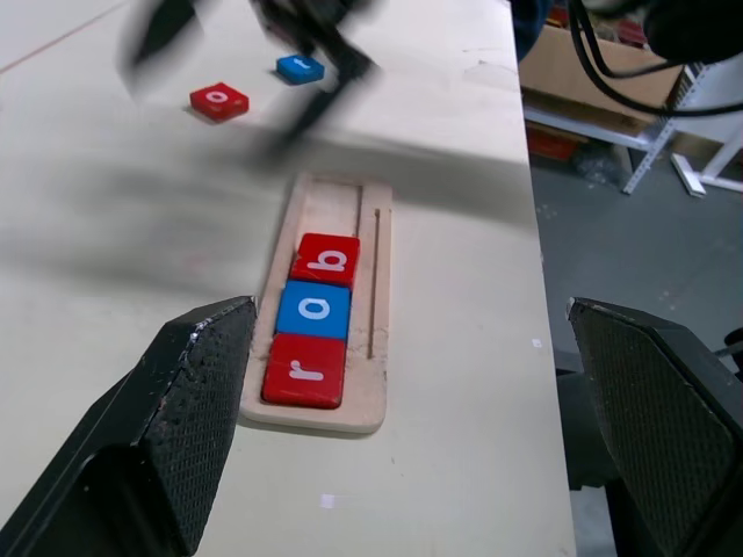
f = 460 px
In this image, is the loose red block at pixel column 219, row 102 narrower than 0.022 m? No.
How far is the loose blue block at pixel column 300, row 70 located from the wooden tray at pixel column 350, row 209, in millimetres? Around 169 mm.
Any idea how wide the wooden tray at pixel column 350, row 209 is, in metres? 0.062 m or so.
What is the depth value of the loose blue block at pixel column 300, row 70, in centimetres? Looks like 37.3 cm.
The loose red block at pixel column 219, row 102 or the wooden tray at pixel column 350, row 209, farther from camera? It would be the loose red block.
